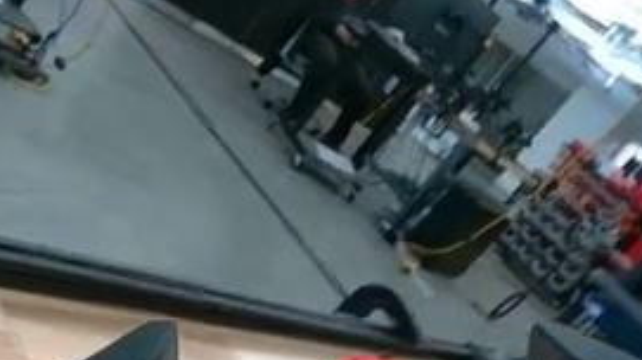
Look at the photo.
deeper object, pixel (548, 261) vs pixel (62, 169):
Pixel (548, 261).
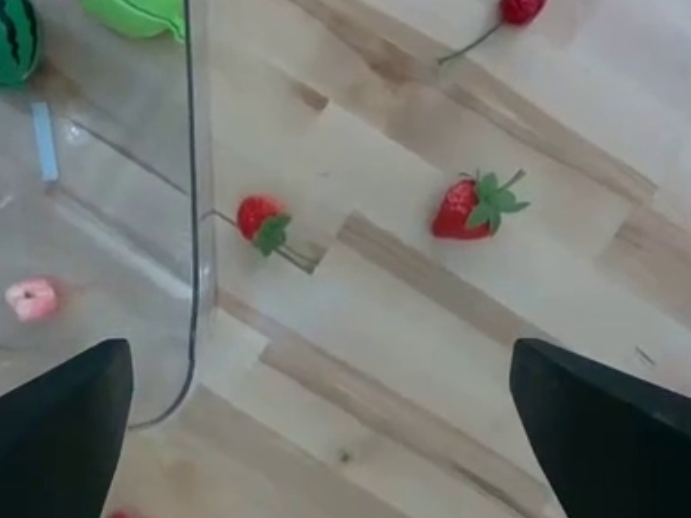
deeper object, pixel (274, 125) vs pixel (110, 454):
Pixel (274, 125).
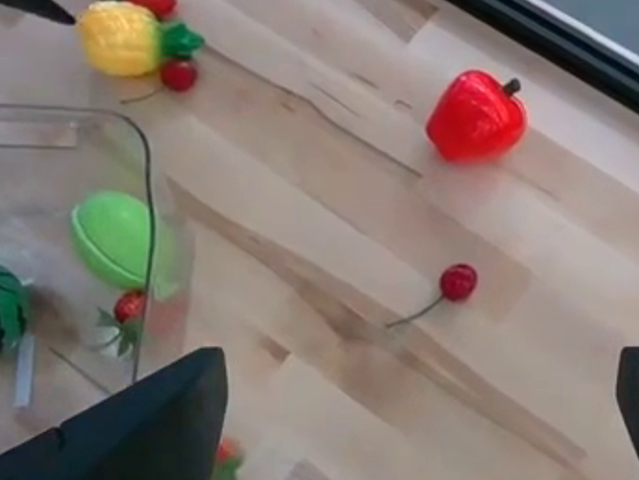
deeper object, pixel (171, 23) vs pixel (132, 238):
Pixel (171, 23).
